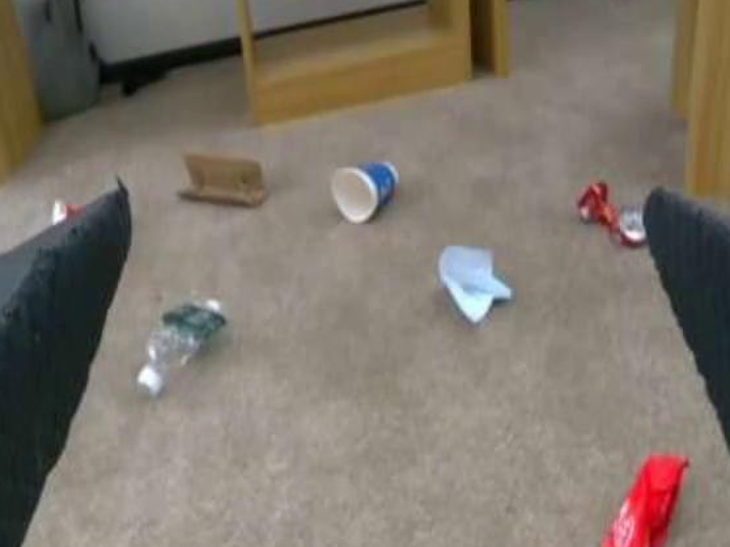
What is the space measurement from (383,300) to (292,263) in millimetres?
195

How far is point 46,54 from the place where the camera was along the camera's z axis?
1.83m

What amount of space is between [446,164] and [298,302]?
0.45m

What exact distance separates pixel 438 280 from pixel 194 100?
1089mm

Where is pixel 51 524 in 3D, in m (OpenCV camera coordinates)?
(-0.371, 0.221, 0.742)

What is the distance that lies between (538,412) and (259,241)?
1.911 feet

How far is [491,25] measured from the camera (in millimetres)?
1606

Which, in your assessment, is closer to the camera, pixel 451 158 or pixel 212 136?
pixel 451 158

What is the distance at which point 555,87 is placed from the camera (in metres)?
1.54

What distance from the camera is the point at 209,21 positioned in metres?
2.06

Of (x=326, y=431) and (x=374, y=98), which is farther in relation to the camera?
(x=374, y=98)

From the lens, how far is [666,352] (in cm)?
83.4

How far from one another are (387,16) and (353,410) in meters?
1.26

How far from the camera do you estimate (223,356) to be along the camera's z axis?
93.5 cm

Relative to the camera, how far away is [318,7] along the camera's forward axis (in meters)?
2.08

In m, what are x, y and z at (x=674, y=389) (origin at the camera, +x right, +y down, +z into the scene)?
(0.373, 0.104, 0.785)

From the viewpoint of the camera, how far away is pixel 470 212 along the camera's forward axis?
1152 millimetres

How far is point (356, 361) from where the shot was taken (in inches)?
35.08

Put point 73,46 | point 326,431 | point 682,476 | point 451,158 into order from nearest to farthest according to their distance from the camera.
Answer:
point 682,476 → point 326,431 → point 451,158 → point 73,46

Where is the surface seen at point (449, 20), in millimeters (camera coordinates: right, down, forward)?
(222, -509, 1658)

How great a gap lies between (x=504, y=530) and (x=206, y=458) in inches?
14.27

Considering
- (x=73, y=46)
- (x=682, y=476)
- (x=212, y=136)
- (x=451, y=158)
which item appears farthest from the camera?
(x=73, y=46)

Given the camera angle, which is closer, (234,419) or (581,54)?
(234,419)
